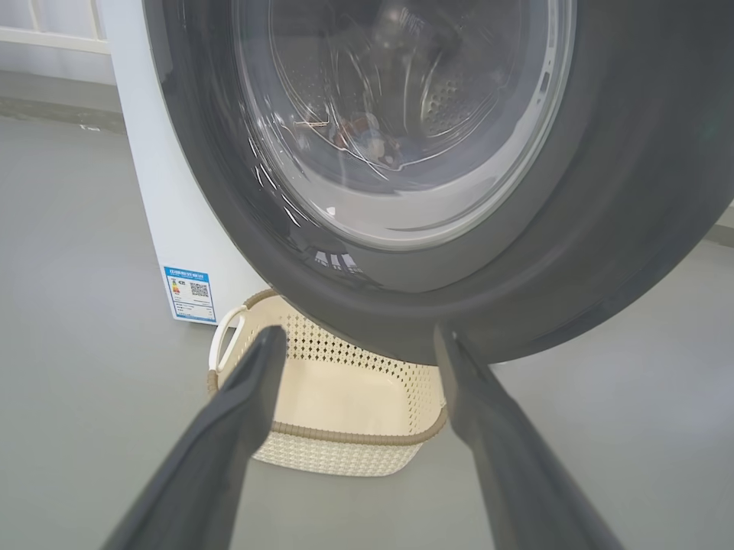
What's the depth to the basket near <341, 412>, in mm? 545 mm or so.
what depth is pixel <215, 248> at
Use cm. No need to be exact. I'd estimate 51 cm.
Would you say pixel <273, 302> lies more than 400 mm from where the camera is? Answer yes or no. Yes
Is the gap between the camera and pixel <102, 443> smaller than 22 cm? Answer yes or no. No
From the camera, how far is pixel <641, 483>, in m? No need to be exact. It's 0.52 m away.
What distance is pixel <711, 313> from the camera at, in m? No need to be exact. About 0.90 m from the camera.
